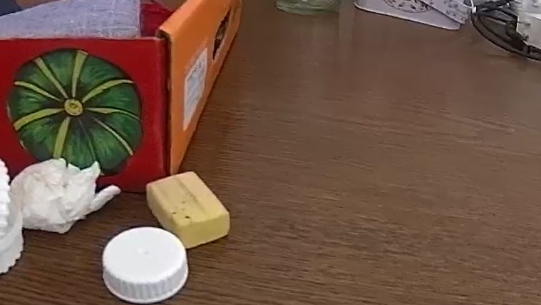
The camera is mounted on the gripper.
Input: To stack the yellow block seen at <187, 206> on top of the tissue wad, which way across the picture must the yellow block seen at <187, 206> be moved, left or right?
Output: Left
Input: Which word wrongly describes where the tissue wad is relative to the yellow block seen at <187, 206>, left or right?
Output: Right
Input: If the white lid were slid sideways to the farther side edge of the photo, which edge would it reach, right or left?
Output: Right
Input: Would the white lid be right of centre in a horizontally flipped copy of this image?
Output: Yes
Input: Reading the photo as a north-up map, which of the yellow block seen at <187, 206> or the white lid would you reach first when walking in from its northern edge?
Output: The yellow block
